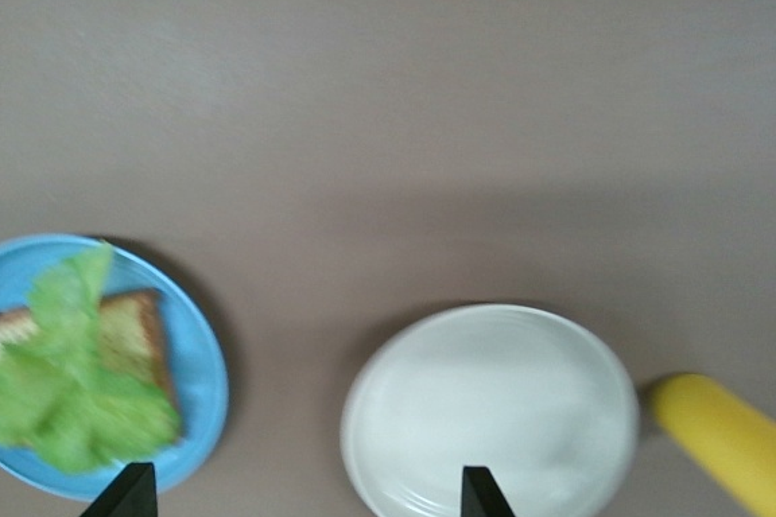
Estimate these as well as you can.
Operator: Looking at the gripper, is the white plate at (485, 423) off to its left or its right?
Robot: Right
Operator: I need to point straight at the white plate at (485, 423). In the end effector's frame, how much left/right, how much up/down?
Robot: Right: 0.111 meters, then down: 0.061 meters
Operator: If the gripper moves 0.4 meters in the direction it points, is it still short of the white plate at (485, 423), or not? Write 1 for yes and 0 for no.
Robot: 0
